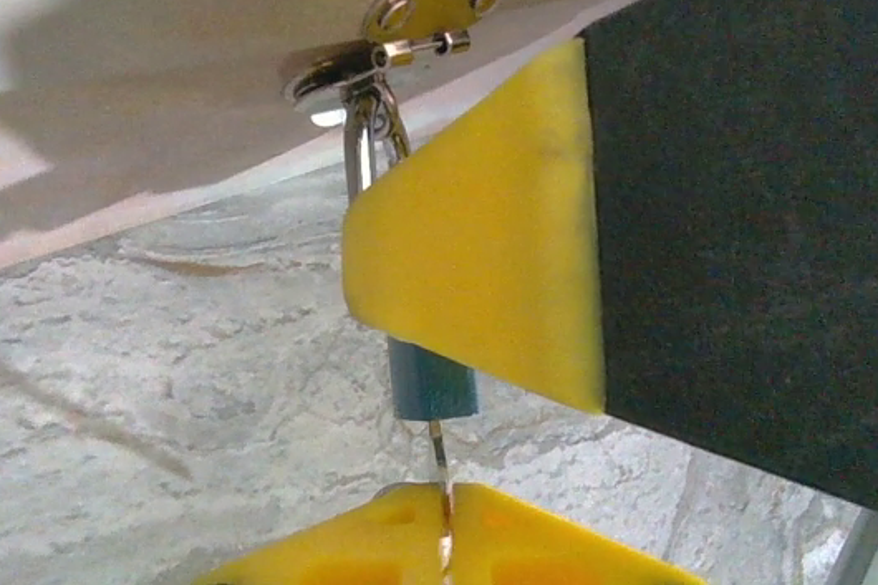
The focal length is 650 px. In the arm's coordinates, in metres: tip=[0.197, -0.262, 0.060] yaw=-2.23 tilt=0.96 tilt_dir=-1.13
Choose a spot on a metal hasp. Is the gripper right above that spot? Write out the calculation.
Metal hasp: at (429, 4)
Spot straight below the gripper: (446, 522)
Offset right in the picture ≈ -0.023 m
Offset up in the picture ≈ 0.056 m
Picture right, in the arm's axes = (cos(yaw), sin(yaw)) = (cos(-2.23), sin(-2.23)) = (-0.612, -0.790)
Picture up, in the arm's axes = (-sin(yaw), cos(yaw)) = (0.790, -0.612)
Move = offset right × picture right + offset up × picture up = -0.023 × (-0.612, -0.790) + 0.056 × (0.790, -0.612) = (0.058, -0.016) m
New position = tip + move = (0.197, -0.262) + (0.058, -0.016) = (0.255, -0.278) m
Length of the move = √(0.058² + (-0.016)²) = 0.060 m
Lined up (within 0.02 m)? 0.060 ≥ 0.02, so no
